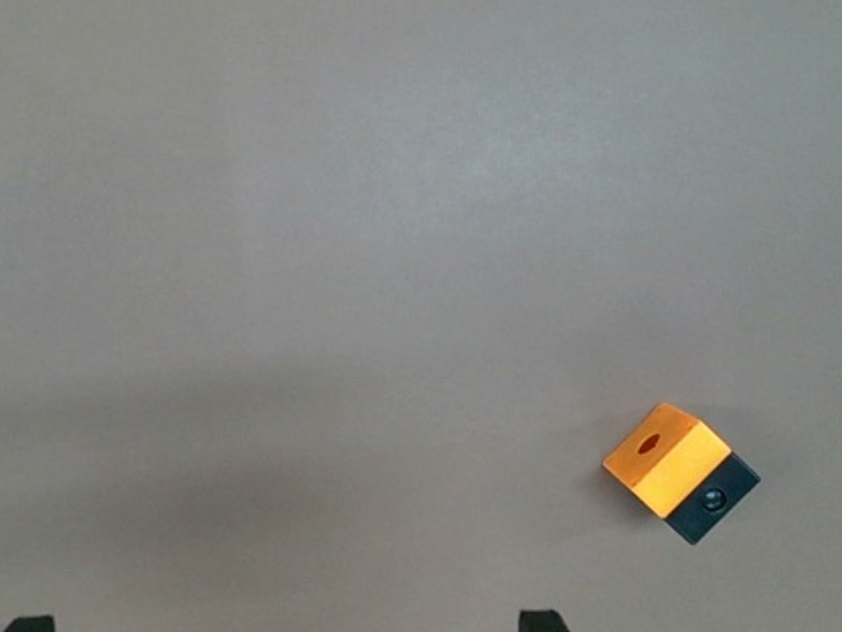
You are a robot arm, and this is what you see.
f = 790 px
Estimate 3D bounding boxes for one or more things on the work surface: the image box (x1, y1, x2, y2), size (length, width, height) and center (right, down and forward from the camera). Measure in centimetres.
orange and black block: [603, 403, 759, 545], [7.4, 7.1, 7.5], [19.5, 11.6, 62.3] cm

